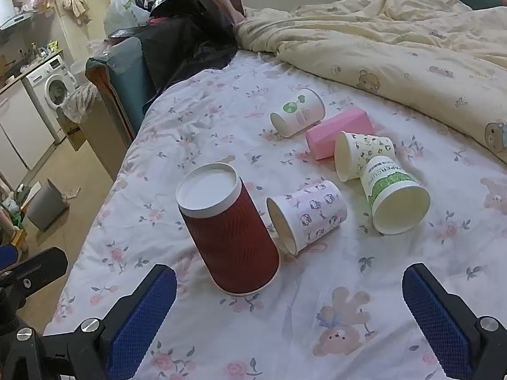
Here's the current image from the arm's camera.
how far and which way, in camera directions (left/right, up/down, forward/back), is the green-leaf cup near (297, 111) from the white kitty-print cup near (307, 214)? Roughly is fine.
left by 0.00 m, up by 0.16 m and forward by 0.18 m

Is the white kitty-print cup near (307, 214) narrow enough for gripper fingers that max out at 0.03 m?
no

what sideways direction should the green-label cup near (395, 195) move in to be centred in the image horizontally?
left

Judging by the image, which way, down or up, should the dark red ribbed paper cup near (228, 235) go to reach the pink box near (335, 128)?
up

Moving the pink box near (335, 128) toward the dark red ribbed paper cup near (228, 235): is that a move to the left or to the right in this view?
left

